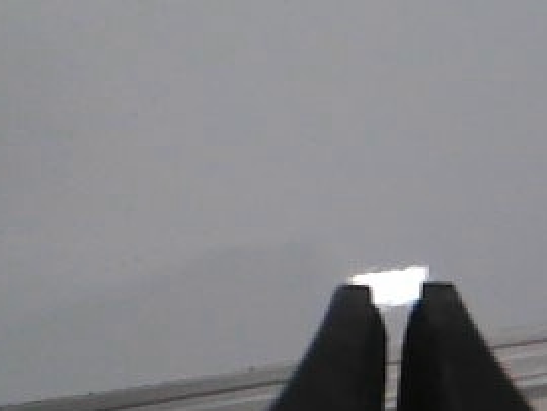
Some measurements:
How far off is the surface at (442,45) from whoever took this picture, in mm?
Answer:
176 mm
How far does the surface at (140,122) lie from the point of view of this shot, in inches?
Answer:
6.8 in
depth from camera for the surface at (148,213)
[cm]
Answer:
17.4 cm
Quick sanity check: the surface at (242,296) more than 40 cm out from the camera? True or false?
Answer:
false
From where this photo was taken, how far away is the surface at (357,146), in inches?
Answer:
6.9 in
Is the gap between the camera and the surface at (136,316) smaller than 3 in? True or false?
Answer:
false
